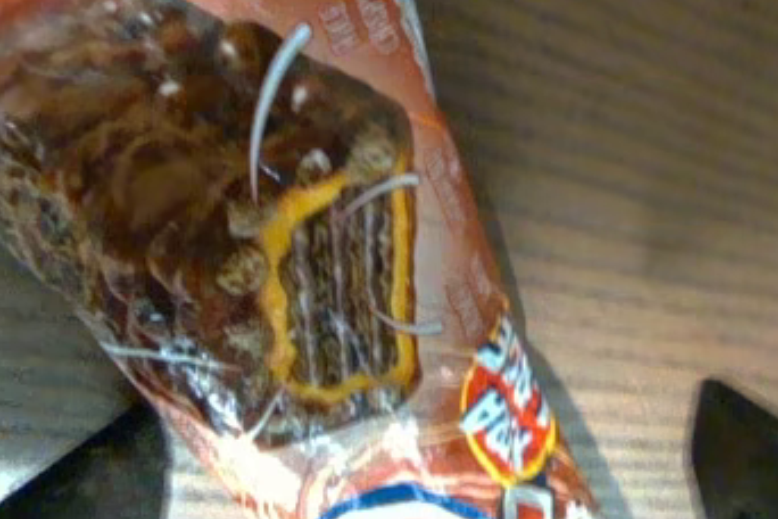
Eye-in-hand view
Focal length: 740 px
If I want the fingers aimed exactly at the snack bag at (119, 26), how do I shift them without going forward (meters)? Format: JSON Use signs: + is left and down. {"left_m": 0.026, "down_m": -0.057}
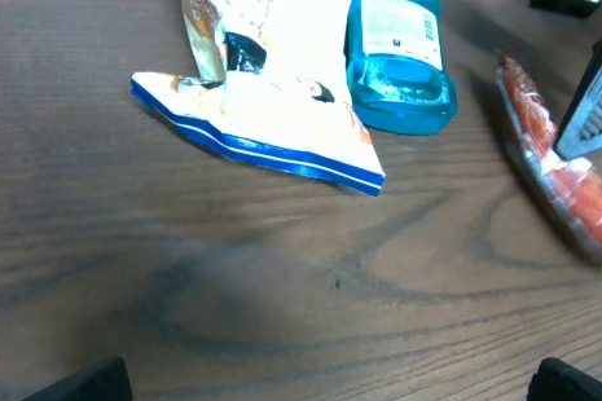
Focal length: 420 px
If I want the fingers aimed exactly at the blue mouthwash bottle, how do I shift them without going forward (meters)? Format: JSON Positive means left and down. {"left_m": -0.048, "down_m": -0.034}
